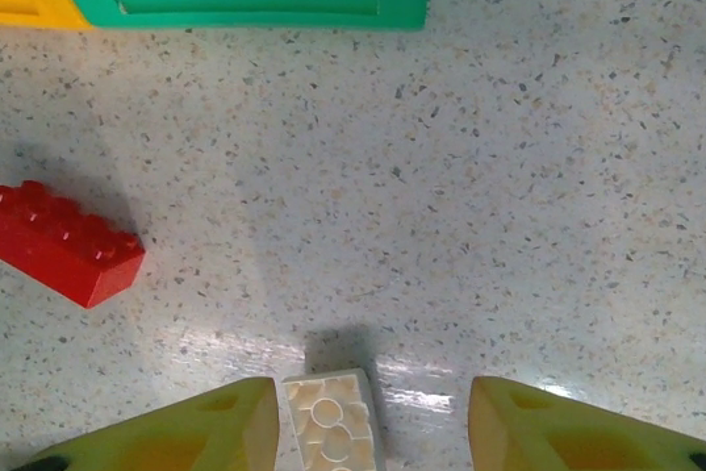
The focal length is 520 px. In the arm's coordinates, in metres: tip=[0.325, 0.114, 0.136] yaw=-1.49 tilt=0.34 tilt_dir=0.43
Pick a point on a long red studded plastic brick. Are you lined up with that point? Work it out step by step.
Long red studded plastic brick: pixel (34, 229)
Spot straight below the gripper: (407, 251)
Offset right in the image: about -0.147 m
Offset up in the image: about 0.013 m
Image right, in the arm's axes = (cos(yaw), sin(yaw)) = (cos(-1.49), sin(-1.49)) = (0.081, -0.997)
Image up, in the arm's axes = (-sin(yaw), cos(yaw)) = (0.997, 0.081)
Move = offset right * image right + offset up * image up = -0.147 * (0.081, -0.997) + 0.013 * (0.997, 0.081) = (0.001, 0.148) m
Goal = tip + move = (0.325, 0.114) + (0.001, 0.148) = (0.326, 0.262) m
Length of the move = sqrt(0.001^2 + 0.148^2) = 0.148 m
Lined up (within 0.02 m)? 0.148 >= 0.02, so no
